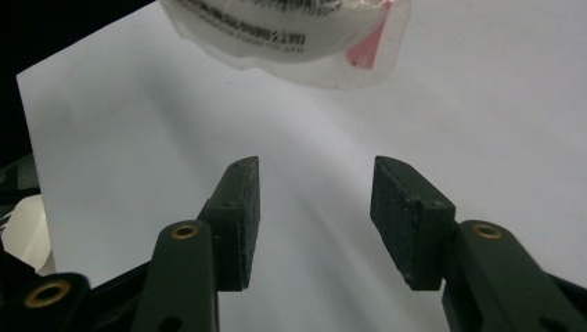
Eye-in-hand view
the surface at (363, 86) camera range (centimeters) ... 21.2
the surface at (543, 228) depth estimate (centimeters) ... 14.2
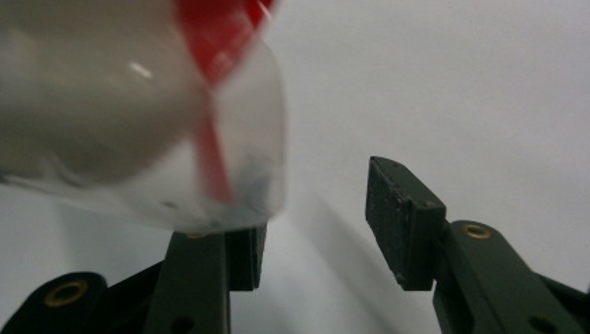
the surface at (123, 235) camera range (centimeters) ... 15.5
the surface at (331, 169) depth estimate (centimeters) ... 15.4
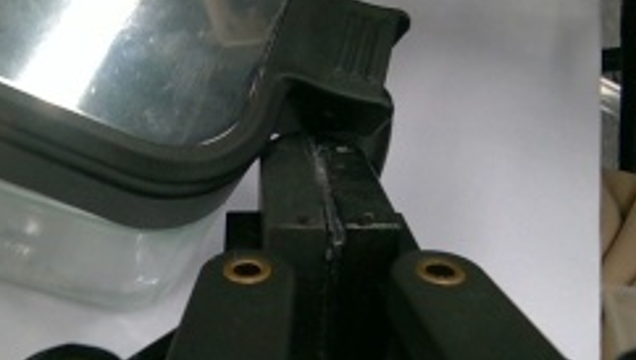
the surface at (277, 340) camera range (centimeters) ... 6.3
the surface at (266, 187) depth estimate (centimeters) ... 9.0
